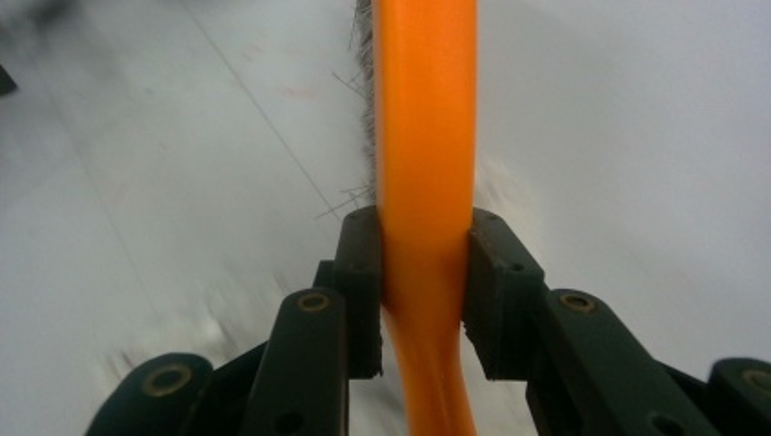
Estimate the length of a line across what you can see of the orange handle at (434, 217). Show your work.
Actual span ≈ 2.1 cm
Edges: (380, 217), (470, 217)
Span in the image = 470 - 380 = 90 px
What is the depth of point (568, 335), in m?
0.062
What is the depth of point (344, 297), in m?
0.076
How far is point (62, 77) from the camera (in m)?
0.223
